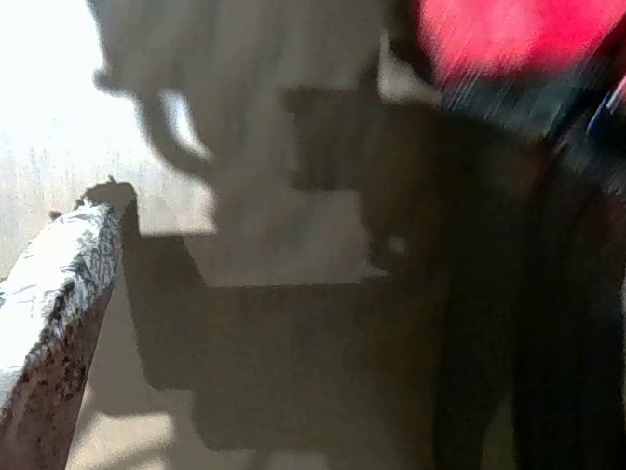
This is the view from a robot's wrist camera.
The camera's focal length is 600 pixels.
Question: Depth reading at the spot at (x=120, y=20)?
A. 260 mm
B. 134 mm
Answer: B

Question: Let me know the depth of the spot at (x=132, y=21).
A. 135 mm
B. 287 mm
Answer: A

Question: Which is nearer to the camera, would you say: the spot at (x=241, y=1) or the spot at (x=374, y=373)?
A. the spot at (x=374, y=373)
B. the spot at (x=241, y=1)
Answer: B

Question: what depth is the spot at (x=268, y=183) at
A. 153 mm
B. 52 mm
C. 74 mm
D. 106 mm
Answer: A

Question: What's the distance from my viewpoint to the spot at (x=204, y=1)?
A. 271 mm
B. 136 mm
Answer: B

